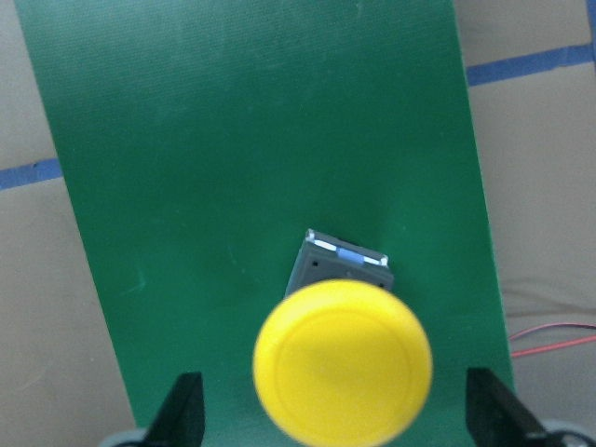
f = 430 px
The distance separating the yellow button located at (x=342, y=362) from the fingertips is 0.035 meters.
